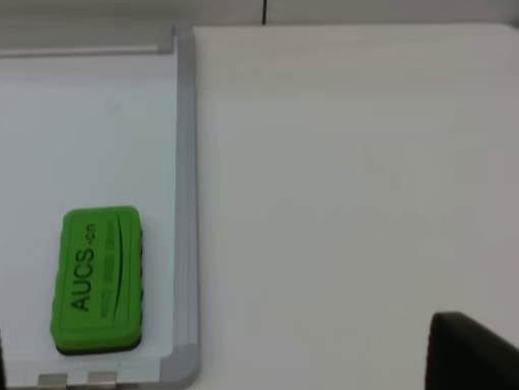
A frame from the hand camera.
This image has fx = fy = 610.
[INFO] the eraser @ 96,279 lateral side vs the fingertips: left
[INFO] the eraser @ 96,279 along-axis offset from the jaw tips: 26.3 cm
